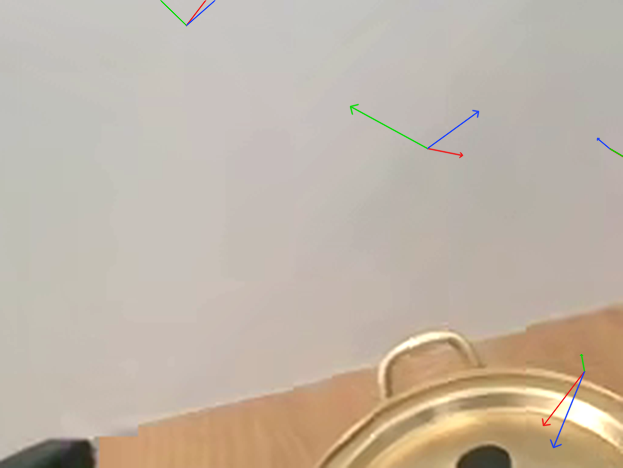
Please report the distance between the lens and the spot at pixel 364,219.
54.5 cm
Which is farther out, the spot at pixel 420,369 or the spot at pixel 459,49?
The spot at pixel 420,369
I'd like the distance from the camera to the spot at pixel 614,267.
57.9 cm
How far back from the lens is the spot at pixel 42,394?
59.0 cm
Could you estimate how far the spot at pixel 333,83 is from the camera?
50.0 cm
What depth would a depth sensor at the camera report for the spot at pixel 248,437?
57.1 cm
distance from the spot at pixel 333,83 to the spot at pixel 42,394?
25.9 cm
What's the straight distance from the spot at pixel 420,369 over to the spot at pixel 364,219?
10.8 cm
